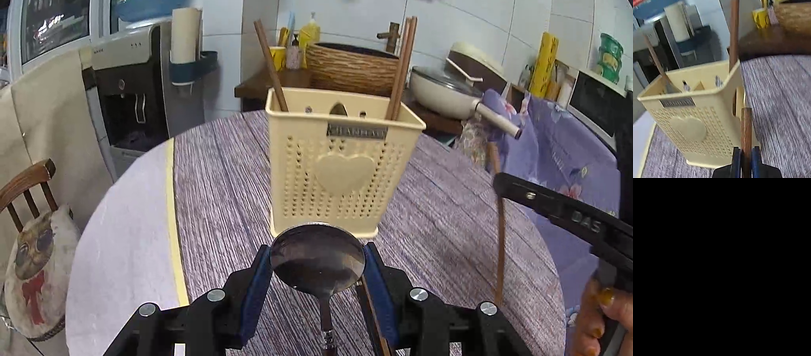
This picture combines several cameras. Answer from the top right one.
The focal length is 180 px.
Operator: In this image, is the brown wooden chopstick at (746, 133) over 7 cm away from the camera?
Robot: yes
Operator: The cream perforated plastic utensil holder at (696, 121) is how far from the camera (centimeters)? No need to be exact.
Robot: The cream perforated plastic utensil holder at (696, 121) sits about 22 cm away.
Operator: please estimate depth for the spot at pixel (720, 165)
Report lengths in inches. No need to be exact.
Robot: That's 11 in.
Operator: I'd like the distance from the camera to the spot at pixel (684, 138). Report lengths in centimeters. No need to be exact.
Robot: I'd estimate 27 cm.
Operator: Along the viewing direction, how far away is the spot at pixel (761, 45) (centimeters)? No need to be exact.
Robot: It's roughly 75 cm from the lens.
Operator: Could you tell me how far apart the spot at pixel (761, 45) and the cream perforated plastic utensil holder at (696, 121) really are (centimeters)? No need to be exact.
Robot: The distance is about 60 cm.
